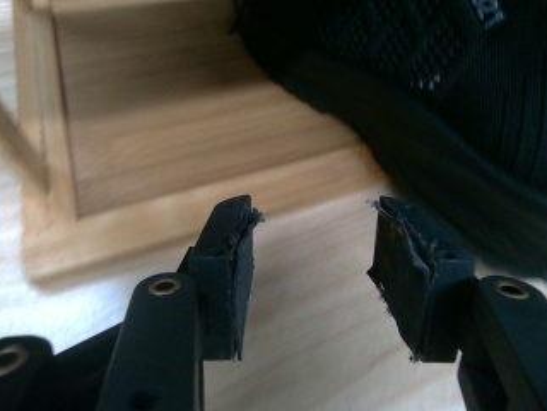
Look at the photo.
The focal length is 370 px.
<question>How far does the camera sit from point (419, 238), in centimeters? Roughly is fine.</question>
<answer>Its depth is about 8 cm.</answer>
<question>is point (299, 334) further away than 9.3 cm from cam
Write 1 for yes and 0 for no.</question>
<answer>1</answer>
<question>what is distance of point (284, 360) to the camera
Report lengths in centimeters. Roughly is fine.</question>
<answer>That's 14 cm.</answer>
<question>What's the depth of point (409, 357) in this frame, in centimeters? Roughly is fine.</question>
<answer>Around 14 cm.</answer>
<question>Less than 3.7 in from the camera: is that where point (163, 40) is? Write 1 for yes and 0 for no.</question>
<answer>0</answer>
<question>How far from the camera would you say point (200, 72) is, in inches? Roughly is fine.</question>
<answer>The depth is 8 in.</answer>
